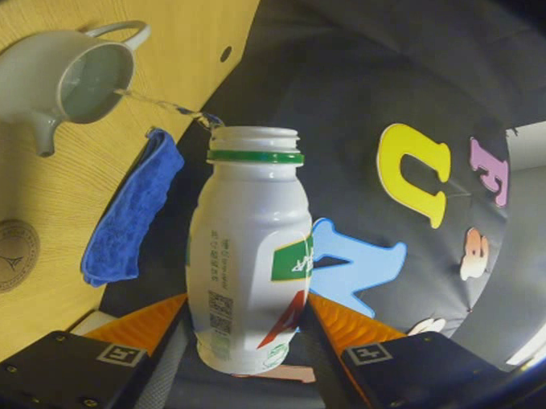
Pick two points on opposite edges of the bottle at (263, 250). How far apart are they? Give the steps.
Physical span ≈ 5.4 cm
Edge pixels: (187, 250), (311, 250)
Span in the image = 311 - 187 = 124 px
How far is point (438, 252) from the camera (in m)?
0.487
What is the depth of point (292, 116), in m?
0.506
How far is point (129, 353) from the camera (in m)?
0.066
